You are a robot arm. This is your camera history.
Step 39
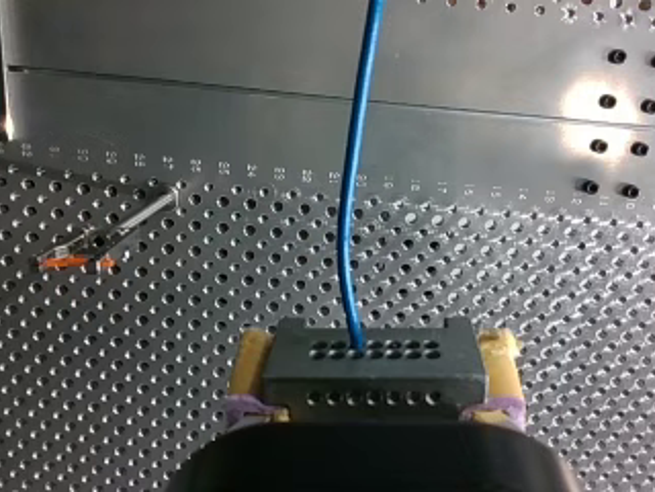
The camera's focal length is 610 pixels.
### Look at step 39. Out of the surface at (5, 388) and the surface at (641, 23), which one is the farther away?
surface at (5, 388)

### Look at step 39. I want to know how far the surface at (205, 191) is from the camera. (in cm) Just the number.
45.9

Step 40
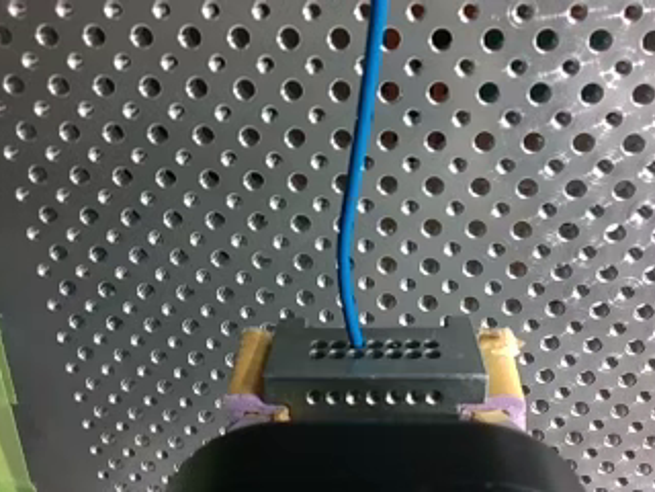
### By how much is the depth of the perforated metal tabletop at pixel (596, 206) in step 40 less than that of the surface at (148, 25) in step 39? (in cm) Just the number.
16.4

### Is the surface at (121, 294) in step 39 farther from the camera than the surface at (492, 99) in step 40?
yep

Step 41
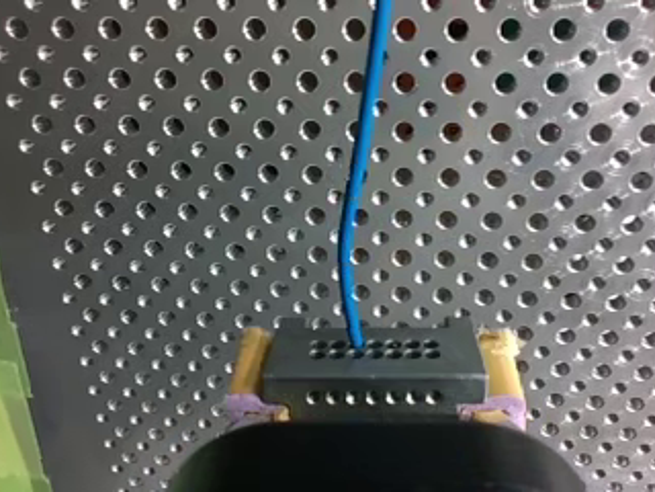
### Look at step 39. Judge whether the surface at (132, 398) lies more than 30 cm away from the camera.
yep

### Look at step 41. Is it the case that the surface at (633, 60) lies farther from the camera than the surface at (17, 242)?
nope

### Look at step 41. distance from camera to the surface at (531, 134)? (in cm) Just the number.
25.3

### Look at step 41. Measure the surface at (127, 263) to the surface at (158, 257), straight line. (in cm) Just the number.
1.7

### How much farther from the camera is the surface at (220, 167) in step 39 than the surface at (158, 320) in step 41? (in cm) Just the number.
12.9

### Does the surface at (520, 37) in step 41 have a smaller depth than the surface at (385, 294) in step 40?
yep

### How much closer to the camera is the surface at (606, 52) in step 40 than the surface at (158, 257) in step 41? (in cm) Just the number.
7.4

